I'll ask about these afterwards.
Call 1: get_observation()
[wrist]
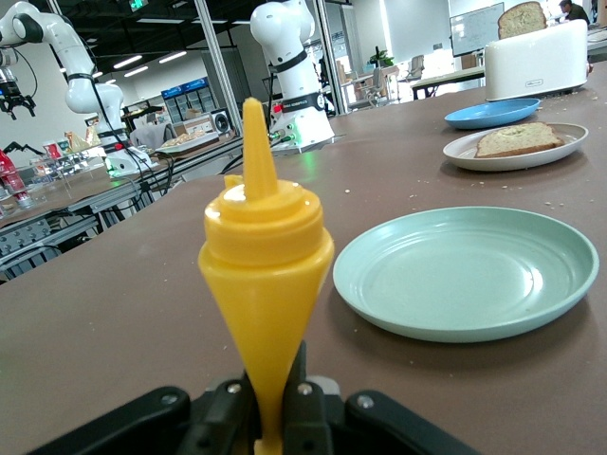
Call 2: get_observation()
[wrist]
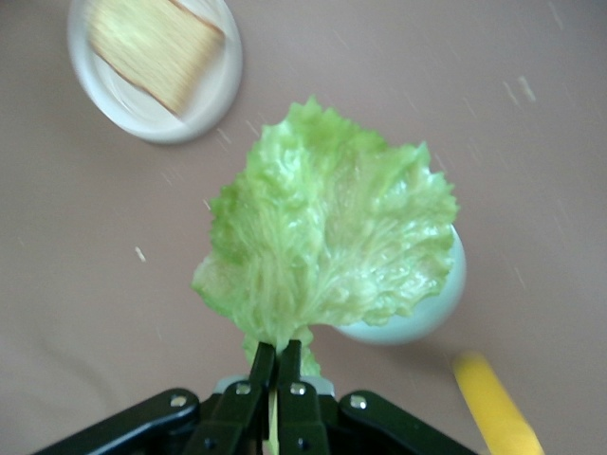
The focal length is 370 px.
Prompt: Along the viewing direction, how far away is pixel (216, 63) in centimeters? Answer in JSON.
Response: {"answer_cm": 43}

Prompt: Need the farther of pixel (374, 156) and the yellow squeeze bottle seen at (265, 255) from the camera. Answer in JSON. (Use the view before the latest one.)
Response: {"answer": "pixel (374, 156)"}

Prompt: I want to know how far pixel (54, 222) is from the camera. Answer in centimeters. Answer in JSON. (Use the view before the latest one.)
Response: {"answer_cm": 134}

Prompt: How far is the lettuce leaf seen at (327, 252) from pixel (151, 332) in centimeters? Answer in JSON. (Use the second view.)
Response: {"answer_cm": 48}

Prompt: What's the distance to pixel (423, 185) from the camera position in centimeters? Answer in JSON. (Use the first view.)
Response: {"answer_cm": 55}

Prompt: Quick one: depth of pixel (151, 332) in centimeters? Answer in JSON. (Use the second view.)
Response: {"answer_cm": 54}

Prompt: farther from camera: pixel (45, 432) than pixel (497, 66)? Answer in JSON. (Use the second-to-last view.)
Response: {"answer": false}

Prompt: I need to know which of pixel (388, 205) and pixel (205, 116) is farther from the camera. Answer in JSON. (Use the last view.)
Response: {"answer": "pixel (205, 116)"}

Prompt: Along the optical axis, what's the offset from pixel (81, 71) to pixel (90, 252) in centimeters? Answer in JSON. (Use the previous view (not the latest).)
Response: {"answer_cm": -89}

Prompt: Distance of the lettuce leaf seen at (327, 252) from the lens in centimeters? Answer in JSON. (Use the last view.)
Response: {"answer_cm": 14}

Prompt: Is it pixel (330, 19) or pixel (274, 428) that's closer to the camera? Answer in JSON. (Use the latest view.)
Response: {"answer": "pixel (274, 428)"}

